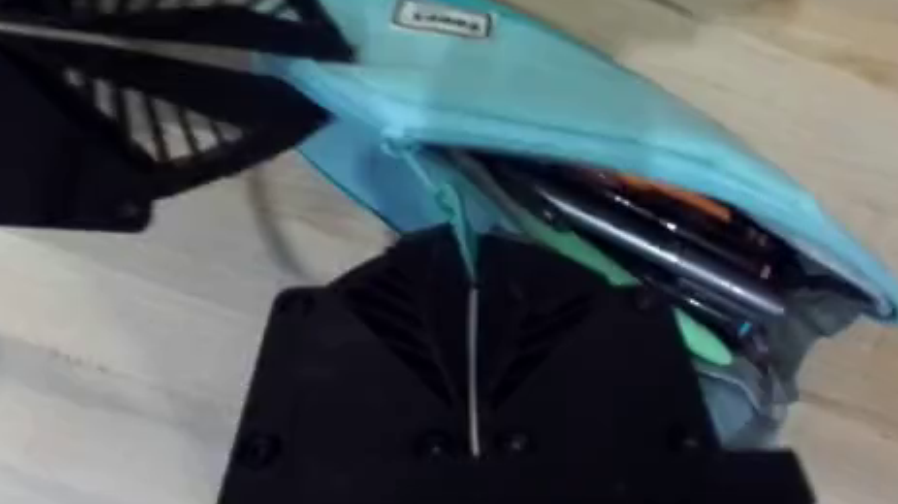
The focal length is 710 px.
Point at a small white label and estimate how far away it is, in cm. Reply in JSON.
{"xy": [433, 22], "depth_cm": 22.7}
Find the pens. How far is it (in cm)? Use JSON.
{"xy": [672, 247], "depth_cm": 24.9}
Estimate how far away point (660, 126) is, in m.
0.20
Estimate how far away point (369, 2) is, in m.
0.23
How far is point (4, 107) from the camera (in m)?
0.15
